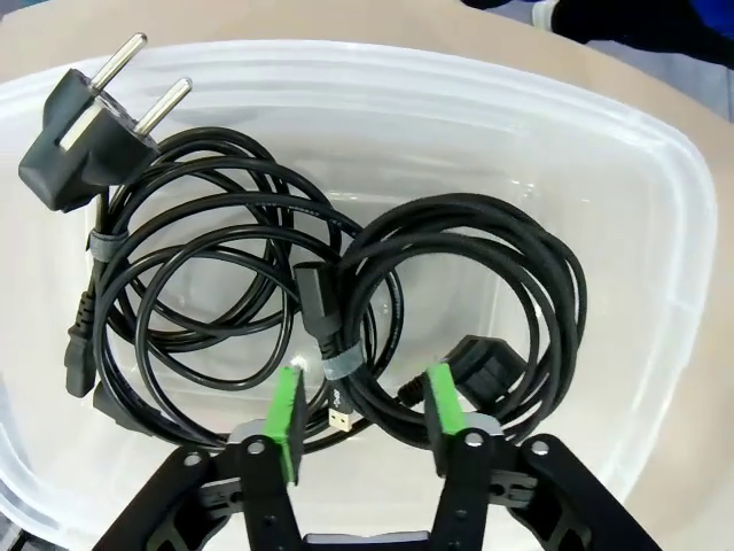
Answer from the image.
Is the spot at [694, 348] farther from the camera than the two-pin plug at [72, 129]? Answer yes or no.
Yes
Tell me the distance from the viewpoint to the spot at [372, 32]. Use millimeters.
194
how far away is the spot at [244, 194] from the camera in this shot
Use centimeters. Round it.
18
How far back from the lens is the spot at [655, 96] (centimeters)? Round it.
21
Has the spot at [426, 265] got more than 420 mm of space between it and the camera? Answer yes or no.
No
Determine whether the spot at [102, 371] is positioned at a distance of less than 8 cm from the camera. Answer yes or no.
No
